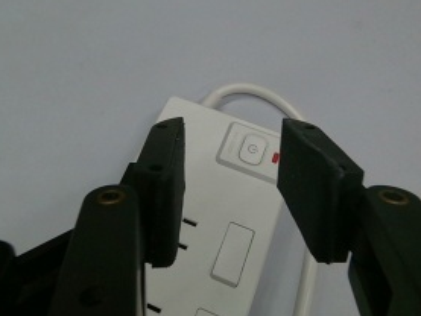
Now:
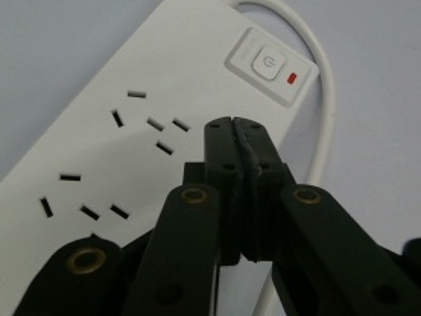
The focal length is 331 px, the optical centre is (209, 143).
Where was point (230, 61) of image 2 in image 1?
[220, 157]
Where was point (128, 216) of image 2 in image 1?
[159, 310]
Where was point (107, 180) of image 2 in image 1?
hidden
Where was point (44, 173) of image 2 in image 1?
hidden
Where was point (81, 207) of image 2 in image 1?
hidden
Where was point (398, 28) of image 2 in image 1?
[370, 77]
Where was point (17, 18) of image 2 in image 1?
[51, 158]
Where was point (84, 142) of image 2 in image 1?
hidden
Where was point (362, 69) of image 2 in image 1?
[344, 124]
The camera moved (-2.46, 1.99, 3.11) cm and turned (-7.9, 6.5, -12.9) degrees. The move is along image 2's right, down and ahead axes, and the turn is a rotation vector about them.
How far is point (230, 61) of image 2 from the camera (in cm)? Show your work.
In image 1: (220, 157)
Lens distortion: small
Corrected for the turn = (220, 157) rotated by (7.9, -6.5, 12.9) degrees = (184, 109)
Disparity in y = 109 − 61 = 48 px
Pixels from centre = 109 − 143 = -34 px
Depth = (focal length × move down − pixels from centre × move ahead) / disparity = (331 × 1.99 − (-34) × 3.11) / 48 = (658.69 − (-105.74)) / 48 = 764.43 / 48 = 15.9 cm
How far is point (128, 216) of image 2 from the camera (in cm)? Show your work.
In image 1: (159, 310)
Lens distortion: small
Corrected for the turn = (159, 310) rotated by (7.9, -6.5, 12.9) degrees = (93, 242)
Disparity in x = 93 − 128 = -35 px
Pixels from centre = 93 − 209 = -116 px
Depth = (focal length × move right − pixels from centre × move ahead) / disparity = (331 × (-2.46) − (-116) × 3.11) / (-35) = (-814.26 − (-360.76)) / (-35) = -453.5 / (-35) = 13.0 cm
